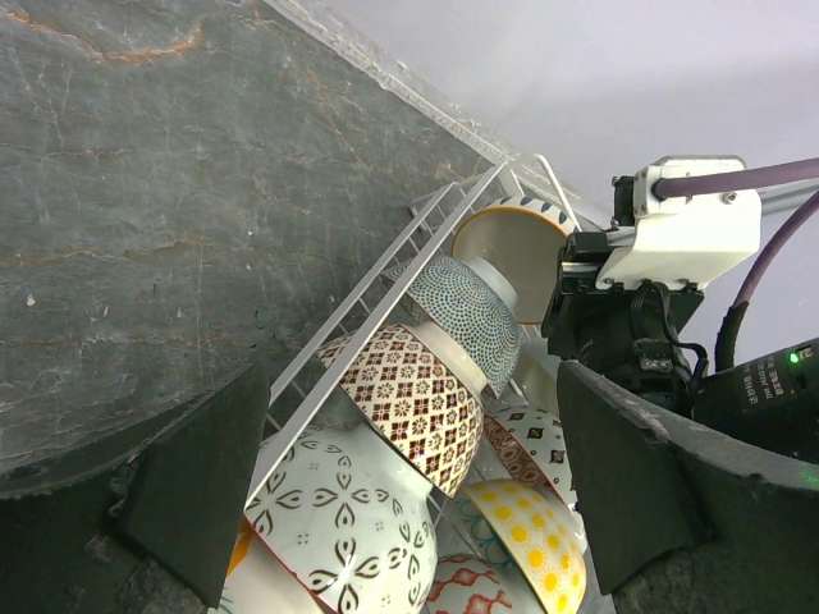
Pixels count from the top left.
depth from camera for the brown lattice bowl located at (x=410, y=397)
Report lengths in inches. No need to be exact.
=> Somewhere near 10 inches.
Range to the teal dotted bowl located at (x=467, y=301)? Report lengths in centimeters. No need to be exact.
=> The camera is 30 centimeters from the teal dotted bowl located at (x=467, y=301).
